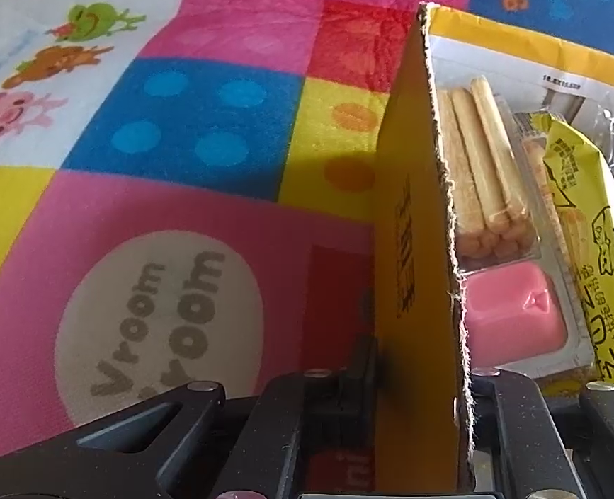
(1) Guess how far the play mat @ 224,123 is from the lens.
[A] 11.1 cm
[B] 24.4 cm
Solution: [B] 24.4 cm
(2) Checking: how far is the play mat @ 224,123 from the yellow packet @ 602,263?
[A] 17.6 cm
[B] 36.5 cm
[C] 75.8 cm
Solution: [A] 17.6 cm
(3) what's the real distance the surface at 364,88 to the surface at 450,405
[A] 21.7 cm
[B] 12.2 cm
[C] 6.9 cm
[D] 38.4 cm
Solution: [A] 21.7 cm
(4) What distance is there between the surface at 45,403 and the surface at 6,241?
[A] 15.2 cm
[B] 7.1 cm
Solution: [B] 7.1 cm
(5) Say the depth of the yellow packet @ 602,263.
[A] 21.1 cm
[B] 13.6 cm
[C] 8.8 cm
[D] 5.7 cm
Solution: [B] 13.6 cm
